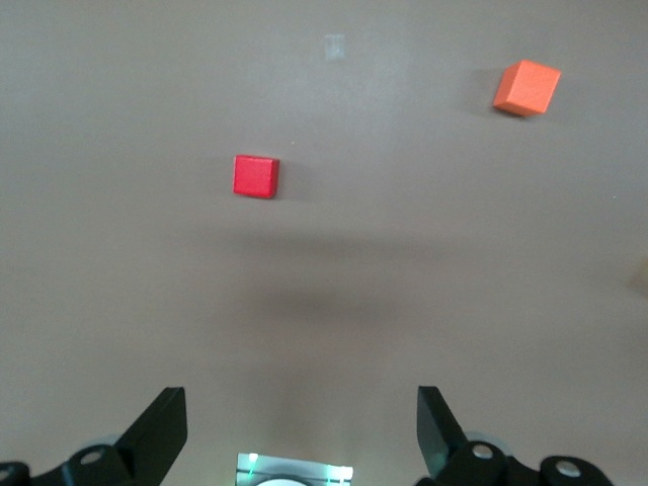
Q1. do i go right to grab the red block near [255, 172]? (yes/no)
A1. No

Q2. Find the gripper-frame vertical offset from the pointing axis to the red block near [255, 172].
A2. Up: 127mm

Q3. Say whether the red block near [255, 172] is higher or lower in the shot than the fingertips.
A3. Higher

